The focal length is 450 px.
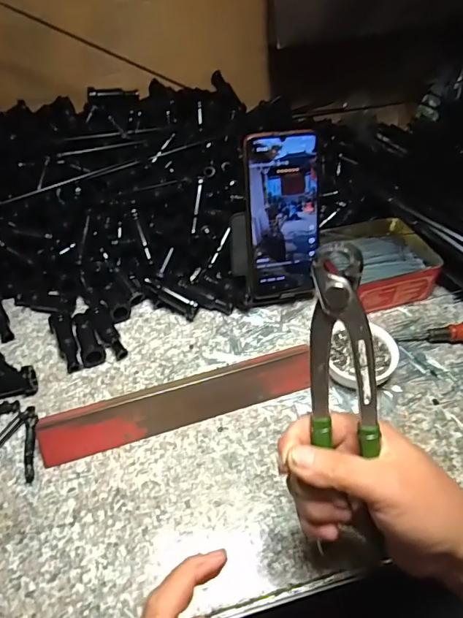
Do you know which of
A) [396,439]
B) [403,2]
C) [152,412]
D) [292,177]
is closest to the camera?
[396,439]

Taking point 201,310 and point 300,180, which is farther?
point 201,310

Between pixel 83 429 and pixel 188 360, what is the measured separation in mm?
121

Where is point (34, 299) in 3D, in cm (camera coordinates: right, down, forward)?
(-21.4, -1.1, 49.3)

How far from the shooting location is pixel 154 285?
499 mm

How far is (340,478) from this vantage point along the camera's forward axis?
0.811 ft

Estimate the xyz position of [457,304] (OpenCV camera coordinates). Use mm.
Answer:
(261, -5, 523)

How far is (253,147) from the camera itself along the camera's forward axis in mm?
438

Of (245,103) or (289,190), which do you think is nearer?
(289,190)

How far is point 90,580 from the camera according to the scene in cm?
32.1

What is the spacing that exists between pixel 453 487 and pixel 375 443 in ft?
0.157

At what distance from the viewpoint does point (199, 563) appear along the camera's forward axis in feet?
0.732

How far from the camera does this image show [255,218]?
463mm

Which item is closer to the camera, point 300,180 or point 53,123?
point 300,180

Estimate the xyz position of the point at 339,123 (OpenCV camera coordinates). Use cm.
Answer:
(17.5, -29.9, 73.2)

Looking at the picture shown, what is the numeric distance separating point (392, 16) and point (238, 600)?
0.647 m

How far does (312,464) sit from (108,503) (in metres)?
0.189

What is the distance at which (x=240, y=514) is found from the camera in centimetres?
35.4

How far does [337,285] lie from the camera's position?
23.7 centimetres

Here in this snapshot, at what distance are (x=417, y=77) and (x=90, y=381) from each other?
65.6 cm

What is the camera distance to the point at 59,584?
31.8 centimetres

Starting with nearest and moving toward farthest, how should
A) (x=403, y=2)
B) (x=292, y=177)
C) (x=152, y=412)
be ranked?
(x=152, y=412) → (x=292, y=177) → (x=403, y=2)

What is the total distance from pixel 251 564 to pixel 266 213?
1.031 feet
